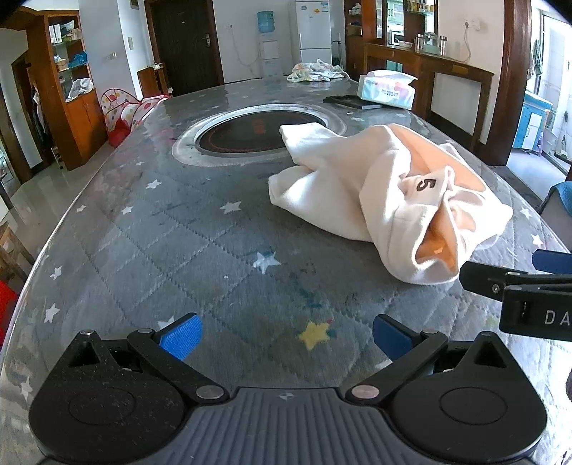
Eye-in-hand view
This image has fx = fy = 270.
Q: How far away from the viewer does the point at [63, 189] sit? Reply in plain English.
A: 199.2 cm.
Q: the point at [427, 309] further than 9 cm from cam
A: yes
Q: Could you estimate how far the point at [149, 104] is from the camera? Reply in plain English.
A: The depth is 227.4 cm.
Q: Along the viewing direction, how far away is the point at [432, 298]? Reply in plain English.
A: I'd estimate 17.9 cm.
Q: which one closer to camera, the point at [121, 72] or the point at [339, 220]? Reply in plain English.
A: The point at [339, 220] is closest.
Q: Could you estimate how far the point at [280, 363] is from the camera? Reply in plain English.
A: Estimated at 15.7 cm.
Q: Distance between the point at [432, 298] and the point at [149, 104] please
Reply in plain English.
A: 309.7 cm
